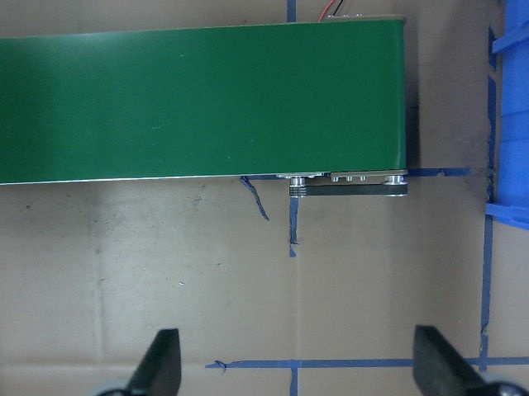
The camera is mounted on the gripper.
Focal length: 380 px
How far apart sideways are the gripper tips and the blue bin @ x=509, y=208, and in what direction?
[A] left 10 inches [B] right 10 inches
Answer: B
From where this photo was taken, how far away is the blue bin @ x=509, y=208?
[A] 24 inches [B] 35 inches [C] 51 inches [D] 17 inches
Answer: D
